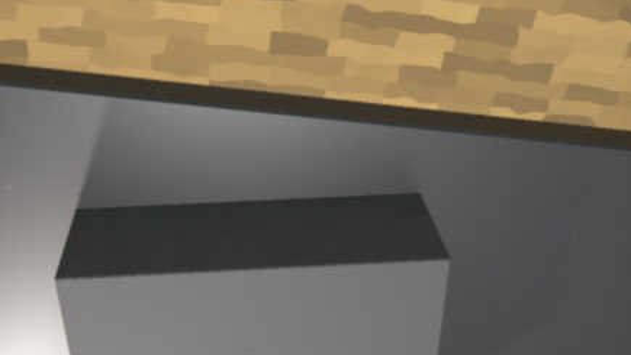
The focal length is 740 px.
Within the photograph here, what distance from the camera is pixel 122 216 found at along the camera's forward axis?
0.435 meters

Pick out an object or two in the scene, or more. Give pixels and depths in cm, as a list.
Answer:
- box (258,306): 40.6 cm

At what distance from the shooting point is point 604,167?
47.2 cm

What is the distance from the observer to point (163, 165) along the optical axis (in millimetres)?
435

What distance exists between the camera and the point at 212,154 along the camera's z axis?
43.5 cm

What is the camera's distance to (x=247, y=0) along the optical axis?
1.213 meters

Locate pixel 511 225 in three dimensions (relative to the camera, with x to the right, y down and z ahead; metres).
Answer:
(0.125, 0.031, 0.486)

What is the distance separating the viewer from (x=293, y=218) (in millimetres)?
437

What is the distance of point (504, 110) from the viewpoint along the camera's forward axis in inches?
53.98

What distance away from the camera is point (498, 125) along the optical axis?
46.4cm

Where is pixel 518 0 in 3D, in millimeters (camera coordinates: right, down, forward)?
(340, -297, 1270)

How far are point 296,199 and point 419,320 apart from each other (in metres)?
0.103
